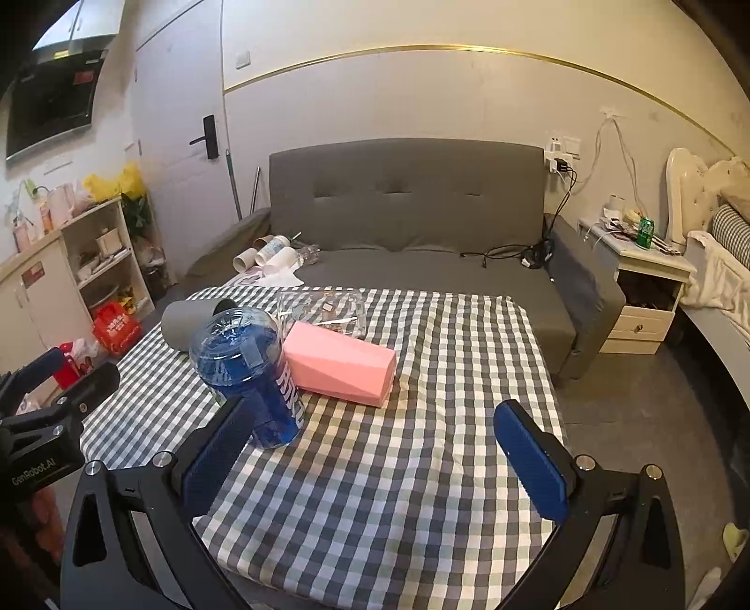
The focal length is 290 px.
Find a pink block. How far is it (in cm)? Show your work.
Position in the image: (329, 363)
Endpoints: (328, 395), (346, 336)
Size in the image = sqrt((346 - 328)^2 + (395 - 336)^2) = 62 px
True size ≈ 5.4 cm
Depth = focal length * true size / size in the image = 290 * 5.4 / 62 = 25.3 cm
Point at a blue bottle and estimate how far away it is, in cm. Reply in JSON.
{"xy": [235, 354], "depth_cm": 17.2}
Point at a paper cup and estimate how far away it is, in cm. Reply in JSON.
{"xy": [243, 261], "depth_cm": 104.5}
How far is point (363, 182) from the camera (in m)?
1.05
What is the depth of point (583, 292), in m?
0.64
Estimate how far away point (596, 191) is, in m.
0.89
